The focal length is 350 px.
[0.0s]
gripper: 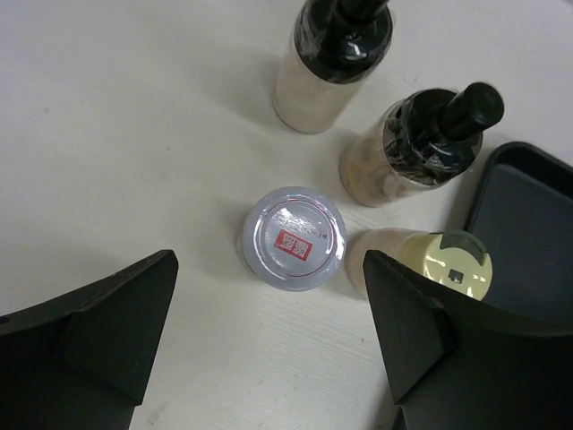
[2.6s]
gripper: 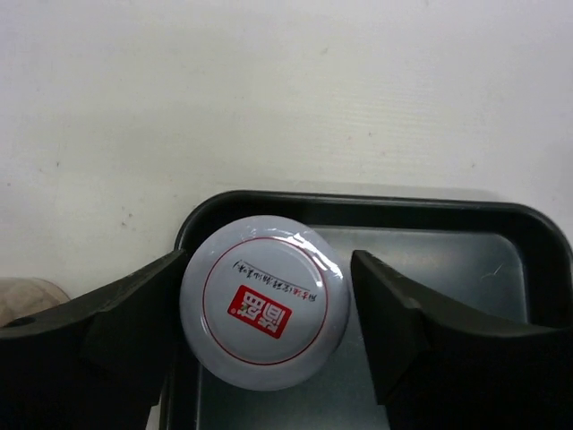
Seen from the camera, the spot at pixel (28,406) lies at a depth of 6.3 cm.
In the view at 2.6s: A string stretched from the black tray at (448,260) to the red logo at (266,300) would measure 15.7 cm.
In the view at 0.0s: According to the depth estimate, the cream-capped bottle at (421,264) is 20.3 cm from the camera.
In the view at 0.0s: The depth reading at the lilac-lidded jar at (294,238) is 20.2 cm.
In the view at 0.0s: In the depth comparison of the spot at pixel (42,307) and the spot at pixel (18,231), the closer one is the spot at pixel (42,307).
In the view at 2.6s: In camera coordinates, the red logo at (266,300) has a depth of 12.5 cm.
